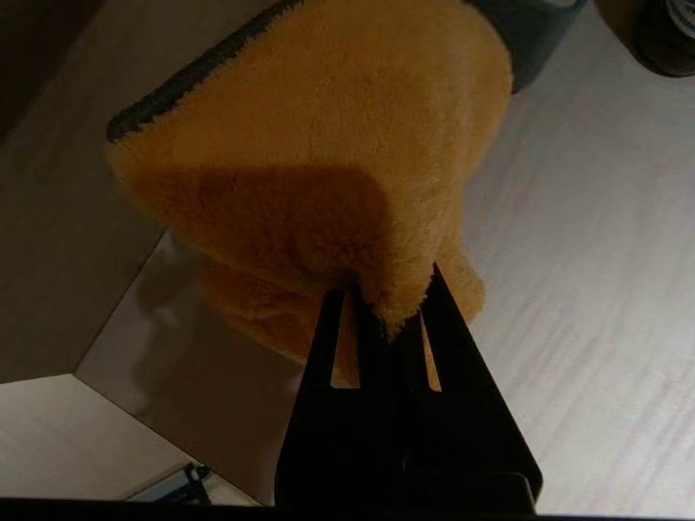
- the spot at pixel 210,438 z-depth: 30.5 cm
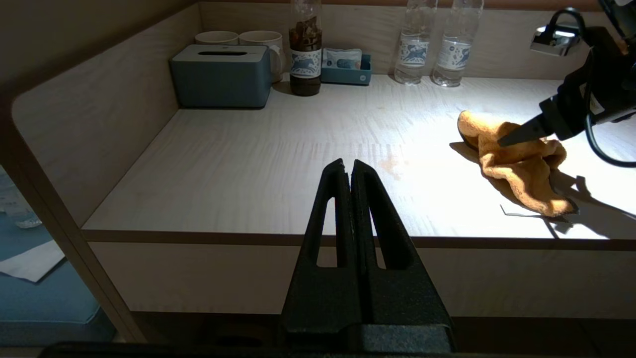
- the spot at pixel 405,58 z-depth: 70.5 cm
